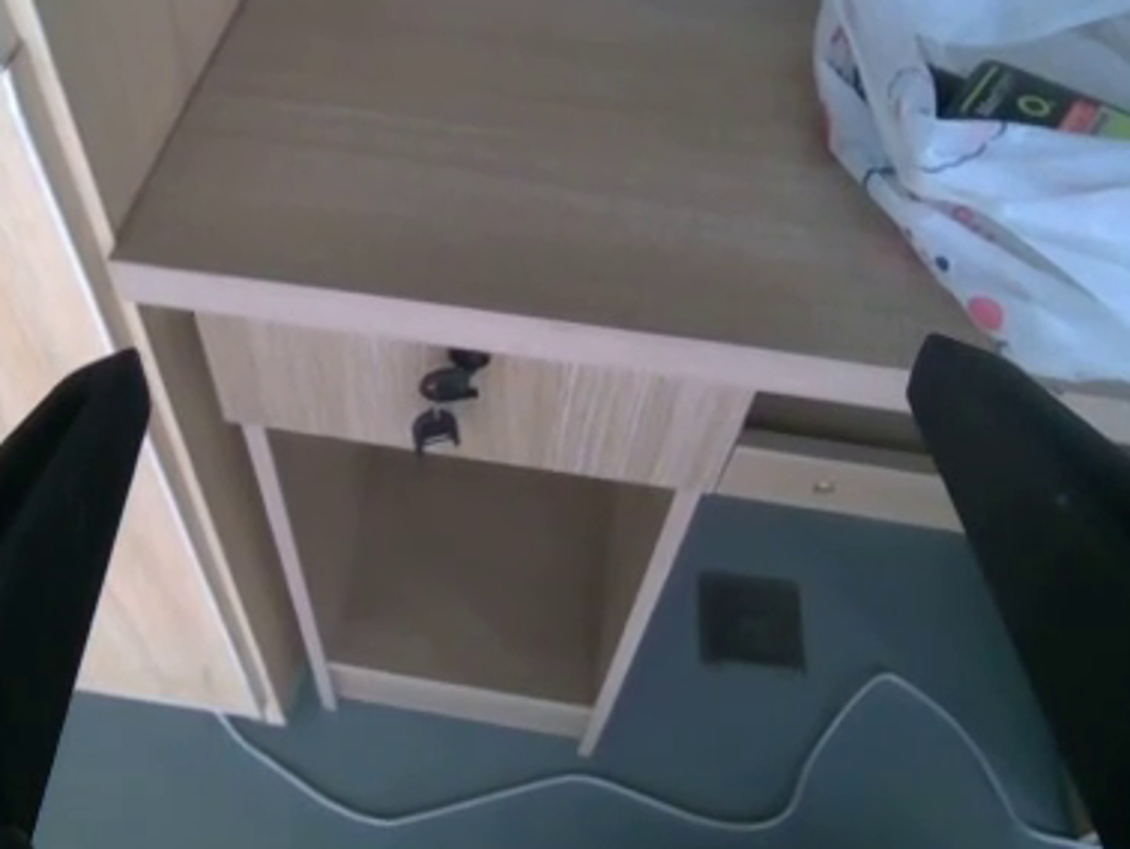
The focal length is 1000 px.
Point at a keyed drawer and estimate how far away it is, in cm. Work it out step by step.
Location: (584, 420)
Edge pixels: (209, 366), (733, 441)
Apparent size = sqrt((733 - 209)^2 + (441 - 366)^2) = 529 px
Physical size: about 28.5 cm
Depth = focal length * physical size / apparent size = 1000 * 28.5 / 529 = 53.9 cm
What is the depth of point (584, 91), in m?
0.551
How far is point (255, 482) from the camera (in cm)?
73.2
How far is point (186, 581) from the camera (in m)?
0.723
